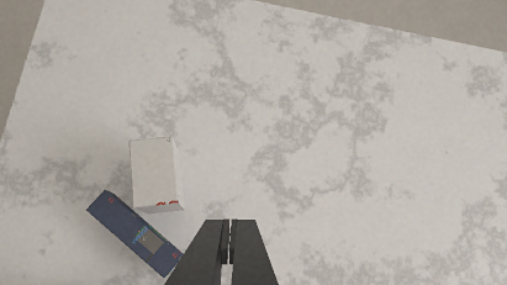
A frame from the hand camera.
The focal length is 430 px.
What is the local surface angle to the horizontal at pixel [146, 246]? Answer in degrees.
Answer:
0°.
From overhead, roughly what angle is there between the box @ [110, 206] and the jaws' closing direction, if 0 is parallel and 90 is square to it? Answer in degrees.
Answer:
40°.
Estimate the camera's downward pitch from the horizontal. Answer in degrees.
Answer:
76°.
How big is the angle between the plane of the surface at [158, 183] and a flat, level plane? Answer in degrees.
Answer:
0°.
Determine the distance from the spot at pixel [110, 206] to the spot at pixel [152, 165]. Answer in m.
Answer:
0.056 meters.
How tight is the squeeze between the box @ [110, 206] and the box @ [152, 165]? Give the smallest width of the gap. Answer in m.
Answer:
0.005 meters.
